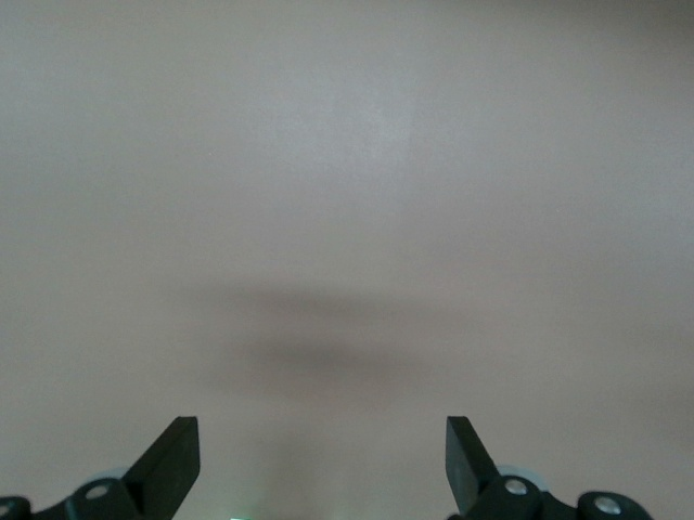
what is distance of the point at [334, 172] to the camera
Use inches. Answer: 22.7 inches.
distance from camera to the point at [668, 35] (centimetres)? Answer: 54.4 centimetres.
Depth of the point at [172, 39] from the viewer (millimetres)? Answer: 551 millimetres.
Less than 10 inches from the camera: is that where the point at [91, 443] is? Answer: Nope.
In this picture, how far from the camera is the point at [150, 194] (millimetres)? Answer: 584 millimetres.
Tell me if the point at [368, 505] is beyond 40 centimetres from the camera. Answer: Yep.
